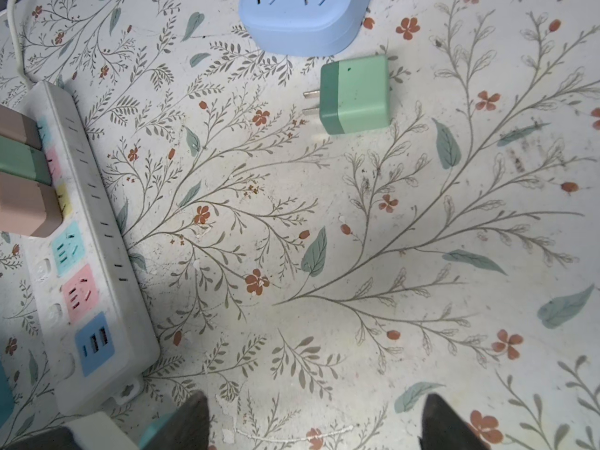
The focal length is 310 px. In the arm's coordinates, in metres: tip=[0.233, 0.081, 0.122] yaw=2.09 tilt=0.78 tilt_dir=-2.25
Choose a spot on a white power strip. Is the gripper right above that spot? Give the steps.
White power strip: pixel (100, 340)
Going straight down, the gripper lands at: (373, 359)
Gap right in the image ≈ -0.198 m
Gap up in the image ≈ 0.010 m
Image right, in the arm's axes = (cos(yaw), sin(yaw)) = (cos(2.09), sin(2.09)) = (-0.496, 0.868)
Image up, in the arm's axes = (-sin(yaw), cos(yaw)) = (-0.868, -0.496)
Move = gap right × image right + gap up × image up = -0.198 × (-0.496, 0.868) + 0.010 × (-0.868, -0.496) = (0.090, -0.177) m
New position = tip + move = (0.233, 0.081) + (0.090, -0.177) = (0.323, -0.096) m
Distance to move = √(0.090² + (-0.177)²) = 0.199 m
Lined up (within 0.02 m)? 0.199 ≥ 0.02, so no
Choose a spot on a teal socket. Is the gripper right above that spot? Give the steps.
Teal socket: pixel (0, 153)
Going straight down, the gripper lands at: (373, 359)
Gap right in the image ≈ -0.286 m
Gap up in the image ≈ 0.148 m
Image right, in the arm's axes = (cos(yaw), sin(yaw)) = (cos(2.09), sin(2.09)) = (-0.496, 0.868)
Image up, in the arm's axes = (-sin(yaw), cos(yaw)) = (-0.868, -0.496)
Move = gap right × image right + gap up × image up = -0.286 × (-0.496, 0.868) + 0.148 × (-0.868, -0.496) = (0.013, -0.322) m
New position = tip + move = (0.233, 0.081) + (0.013, -0.322) = (0.246, -0.241) m
Distance to move = √(0.013² + (-0.322)²) = 0.322 m
Lined up (within 0.02 m)? 0.322 ≥ 0.02, so no
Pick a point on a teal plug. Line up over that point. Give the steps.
Teal plug: pixel (354, 108)
Going straight down, the gripper lands at: (373, 359)
Gap right in the image ≈ 0.001 m
Gap up in the image ≈ 0.147 m
Image right, in the arm's axes = (cos(yaw), sin(yaw)) = (cos(2.09), sin(2.09)) = (-0.496, 0.868)
Image up, in the arm's axes = (-sin(yaw), cos(yaw)) = (-0.868, -0.496)
Move = gap right × image right + gap up × image up = 0.001 × (-0.496, 0.868) + 0.147 × (-0.868, -0.496) = (-0.128, -0.072) m
New position = tip + move = (0.233, 0.081) + (-0.128, -0.072) = (0.105, 0.009) m
Distance to move = √((-0.128)² + (-0.072)²) = 0.147 m
Lined up already (within 0.02 m)? 0.147 ≥ 0.02, so no
